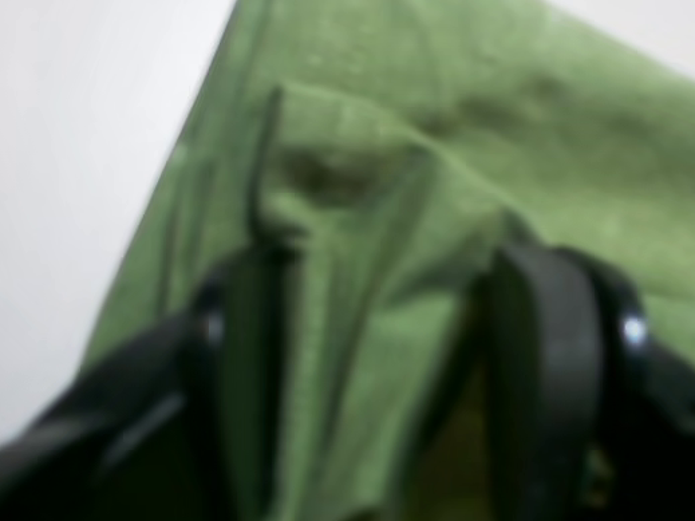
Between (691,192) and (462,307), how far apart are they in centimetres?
5.3

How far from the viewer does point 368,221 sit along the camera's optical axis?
0.117 meters

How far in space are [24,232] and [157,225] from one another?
0.067 feet

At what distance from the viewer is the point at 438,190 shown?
117 mm

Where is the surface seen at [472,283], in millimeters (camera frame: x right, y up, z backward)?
(20, -4, -113)

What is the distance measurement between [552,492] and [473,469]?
0.083 ft

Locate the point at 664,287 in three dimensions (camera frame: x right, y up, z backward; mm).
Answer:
(57, -5, -128)

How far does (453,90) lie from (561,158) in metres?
0.023

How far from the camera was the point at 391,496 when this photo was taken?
0.105 meters

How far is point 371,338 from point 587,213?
4.8 cm

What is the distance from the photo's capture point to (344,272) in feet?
0.371

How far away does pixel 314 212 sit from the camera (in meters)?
0.116

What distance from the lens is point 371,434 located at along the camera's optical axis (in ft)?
0.346

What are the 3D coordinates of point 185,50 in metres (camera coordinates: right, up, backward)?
(-0.027, 0.035, -0.131)

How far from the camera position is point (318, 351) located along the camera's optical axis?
0.355 feet

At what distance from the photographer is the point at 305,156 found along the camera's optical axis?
117 millimetres

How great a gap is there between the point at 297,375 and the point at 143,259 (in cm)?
3.5

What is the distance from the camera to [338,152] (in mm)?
118
